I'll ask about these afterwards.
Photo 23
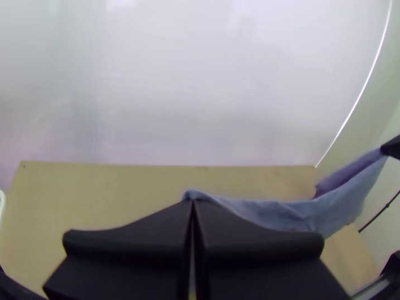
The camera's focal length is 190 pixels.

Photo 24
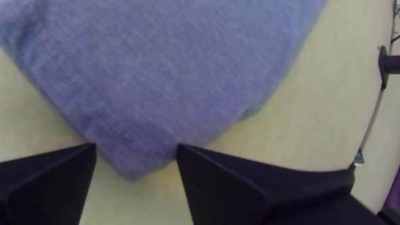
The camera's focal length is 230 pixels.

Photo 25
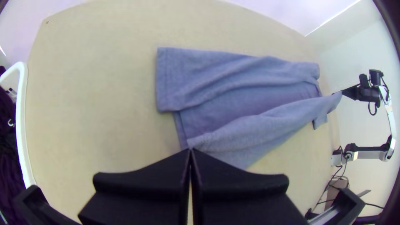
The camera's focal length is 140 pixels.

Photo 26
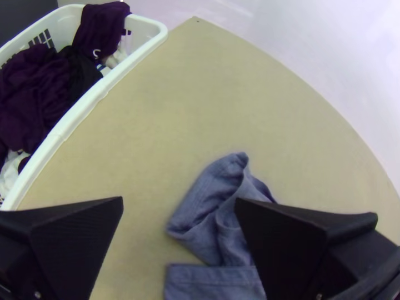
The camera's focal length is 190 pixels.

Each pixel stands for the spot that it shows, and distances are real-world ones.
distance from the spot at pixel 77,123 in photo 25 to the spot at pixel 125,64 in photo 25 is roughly 11 centimetres
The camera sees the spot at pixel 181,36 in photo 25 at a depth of 24 centimetres.
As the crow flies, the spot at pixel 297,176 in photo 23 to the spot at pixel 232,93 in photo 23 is 44 centimetres.
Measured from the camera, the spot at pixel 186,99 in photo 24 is 14 centimetres away.
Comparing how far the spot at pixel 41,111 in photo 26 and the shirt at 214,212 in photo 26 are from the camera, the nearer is the shirt at 214,212 in photo 26.
